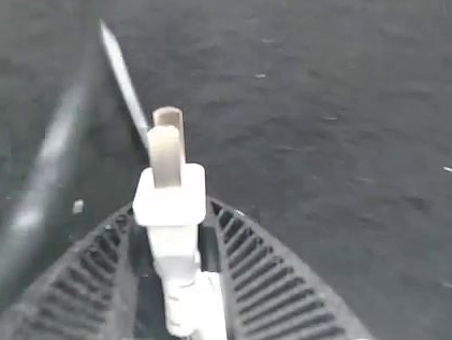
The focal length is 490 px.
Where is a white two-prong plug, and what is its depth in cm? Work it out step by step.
Position in the image: (169, 182)
Endpoints: (136, 222), (201, 222)
Span in the image = 201 - 136 = 65 px
True span ≈ 1.4 cm
Depth = focal length * true span / span in the image = 490 * 1.4 / 65 = 10.6 cm
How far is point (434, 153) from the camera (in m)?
0.20
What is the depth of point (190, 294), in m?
0.12
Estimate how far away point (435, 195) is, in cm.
19.0
